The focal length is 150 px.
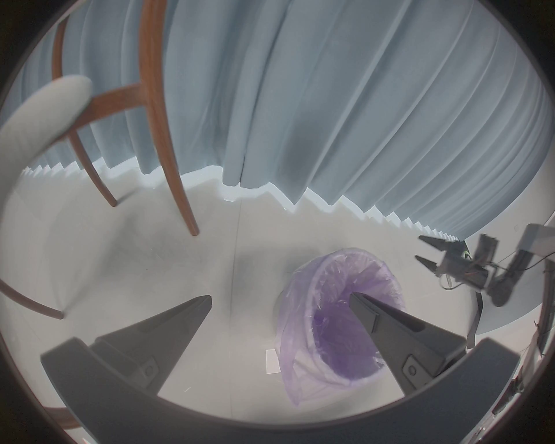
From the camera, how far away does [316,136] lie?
372 mm

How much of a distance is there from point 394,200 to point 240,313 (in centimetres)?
82.8

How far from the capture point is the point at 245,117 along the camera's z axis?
0.31 meters

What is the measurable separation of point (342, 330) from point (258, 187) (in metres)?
0.52

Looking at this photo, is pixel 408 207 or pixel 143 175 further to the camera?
pixel 408 207

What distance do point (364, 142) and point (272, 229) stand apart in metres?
0.42

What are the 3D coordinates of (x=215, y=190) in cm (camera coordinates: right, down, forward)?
(-22.9, -12.0, 52.2)

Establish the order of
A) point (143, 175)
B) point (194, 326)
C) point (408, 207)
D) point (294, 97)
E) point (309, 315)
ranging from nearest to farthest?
point (194, 326) → point (309, 315) → point (294, 97) → point (143, 175) → point (408, 207)

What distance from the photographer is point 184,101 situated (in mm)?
264

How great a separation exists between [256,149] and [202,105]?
199 millimetres

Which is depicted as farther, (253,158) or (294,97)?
(253,158)

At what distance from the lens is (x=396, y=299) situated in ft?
0.77

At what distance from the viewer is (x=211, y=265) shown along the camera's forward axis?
0.39m

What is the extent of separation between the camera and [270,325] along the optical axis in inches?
13.81

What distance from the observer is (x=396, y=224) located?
0.81 m

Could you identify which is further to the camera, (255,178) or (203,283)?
(255,178)

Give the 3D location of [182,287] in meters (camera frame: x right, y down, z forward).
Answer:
(-0.250, 0.171, 0.334)

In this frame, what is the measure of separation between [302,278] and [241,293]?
8.97 inches

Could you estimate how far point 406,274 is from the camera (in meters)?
0.61

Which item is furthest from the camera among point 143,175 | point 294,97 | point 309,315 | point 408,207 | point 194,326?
point 408,207

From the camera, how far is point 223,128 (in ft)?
1.39

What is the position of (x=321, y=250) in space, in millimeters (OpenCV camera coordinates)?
(164, 104, 532)

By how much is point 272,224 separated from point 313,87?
0.44 meters
